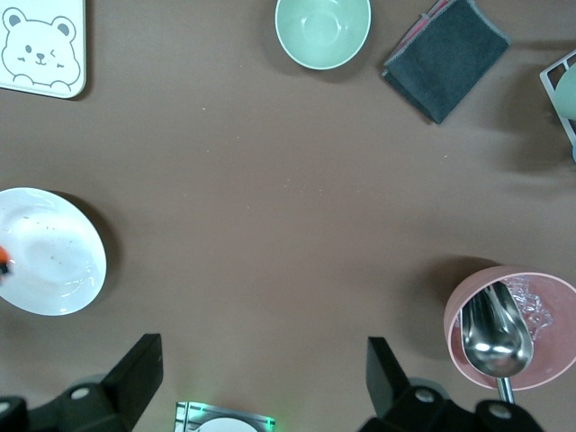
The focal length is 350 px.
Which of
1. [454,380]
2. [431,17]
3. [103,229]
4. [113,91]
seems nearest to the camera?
[431,17]

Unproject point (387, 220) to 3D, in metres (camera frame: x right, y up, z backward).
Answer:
(0.156, -0.006, -0.560)

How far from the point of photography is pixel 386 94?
50.6 centimetres

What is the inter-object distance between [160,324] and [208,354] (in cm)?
10.4

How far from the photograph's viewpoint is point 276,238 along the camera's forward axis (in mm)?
576

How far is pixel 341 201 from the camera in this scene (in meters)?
0.554

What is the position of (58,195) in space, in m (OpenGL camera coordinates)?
(-0.361, 0.034, -0.536)

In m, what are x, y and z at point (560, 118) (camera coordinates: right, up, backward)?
(0.394, 0.144, -0.503)

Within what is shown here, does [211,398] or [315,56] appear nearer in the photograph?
[315,56]

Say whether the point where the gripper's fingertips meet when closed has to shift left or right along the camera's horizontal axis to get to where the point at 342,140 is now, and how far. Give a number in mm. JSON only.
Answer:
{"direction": "right", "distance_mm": 90}

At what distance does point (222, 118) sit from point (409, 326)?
0.471 meters

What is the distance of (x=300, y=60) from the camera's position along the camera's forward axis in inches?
18.67

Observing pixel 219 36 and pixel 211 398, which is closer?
pixel 219 36

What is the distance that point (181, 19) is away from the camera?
48.9 centimetres

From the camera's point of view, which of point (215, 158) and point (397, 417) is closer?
point (397, 417)

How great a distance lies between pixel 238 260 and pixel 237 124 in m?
0.223

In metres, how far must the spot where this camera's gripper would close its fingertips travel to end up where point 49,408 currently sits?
0.086

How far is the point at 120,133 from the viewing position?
53.9 centimetres

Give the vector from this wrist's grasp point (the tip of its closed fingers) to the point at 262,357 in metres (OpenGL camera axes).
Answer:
(-0.041, -0.200, -0.480)

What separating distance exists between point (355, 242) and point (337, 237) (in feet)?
0.102

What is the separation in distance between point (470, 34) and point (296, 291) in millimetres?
463

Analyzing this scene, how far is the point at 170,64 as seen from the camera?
50.7 cm

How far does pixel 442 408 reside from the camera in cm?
9.9

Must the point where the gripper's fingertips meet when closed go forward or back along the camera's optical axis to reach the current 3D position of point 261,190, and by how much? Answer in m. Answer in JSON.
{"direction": "forward", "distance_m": 0.391}

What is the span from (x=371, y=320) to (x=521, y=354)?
0.227 metres

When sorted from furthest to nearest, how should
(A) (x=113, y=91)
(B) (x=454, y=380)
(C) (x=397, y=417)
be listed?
(B) (x=454, y=380)
(A) (x=113, y=91)
(C) (x=397, y=417)

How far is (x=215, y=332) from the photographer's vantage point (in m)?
0.633
